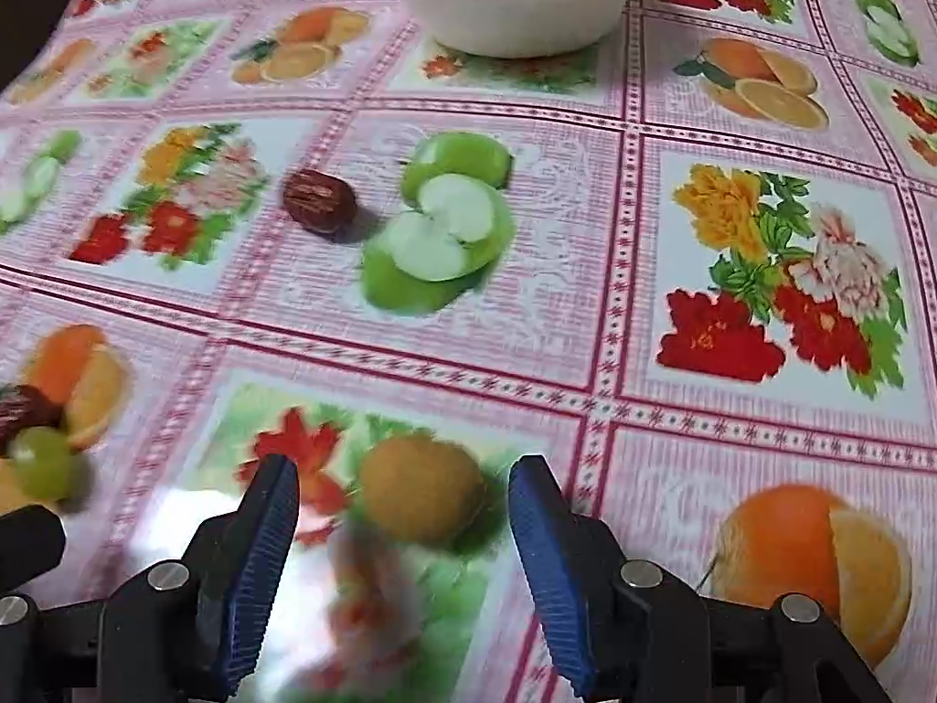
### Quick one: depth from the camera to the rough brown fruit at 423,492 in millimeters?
120 mm

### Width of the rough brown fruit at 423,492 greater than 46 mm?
No

